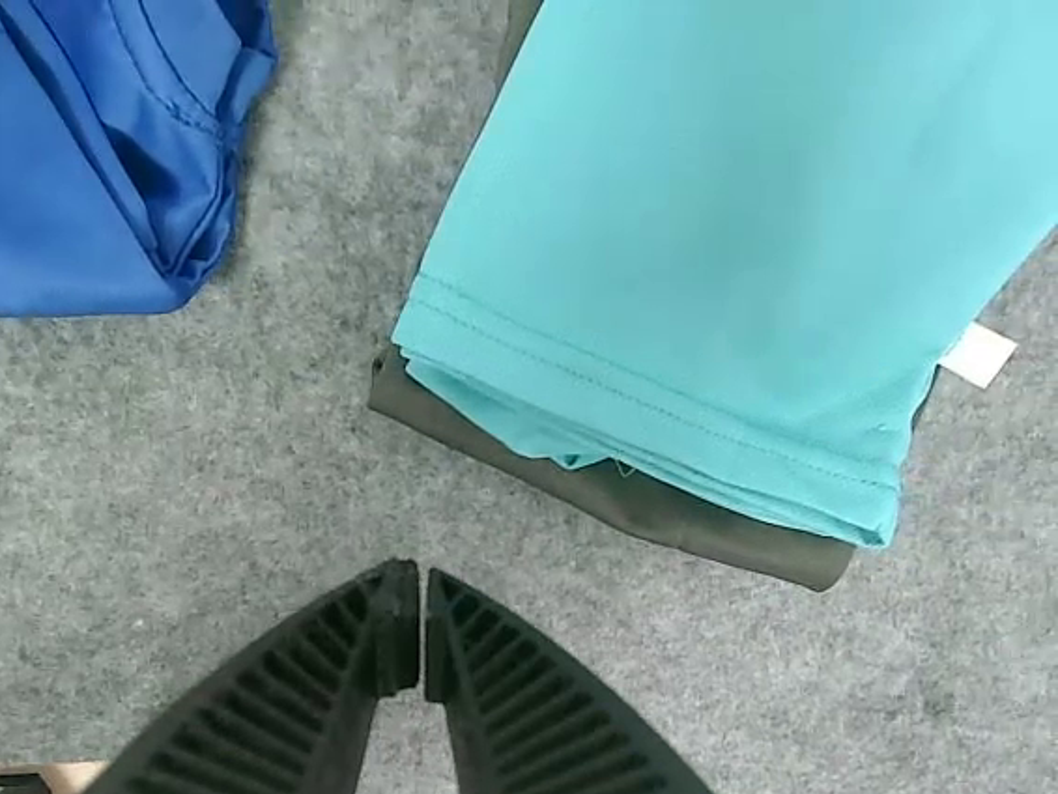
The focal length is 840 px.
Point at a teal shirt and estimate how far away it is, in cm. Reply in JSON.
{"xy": [741, 243], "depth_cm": 21.6}
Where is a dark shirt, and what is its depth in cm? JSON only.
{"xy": [703, 535], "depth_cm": 25.4}
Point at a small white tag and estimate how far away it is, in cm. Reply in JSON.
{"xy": [984, 354], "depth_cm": 22.1}
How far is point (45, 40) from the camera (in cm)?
21.0
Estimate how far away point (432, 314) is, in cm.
21.2
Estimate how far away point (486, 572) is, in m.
0.276
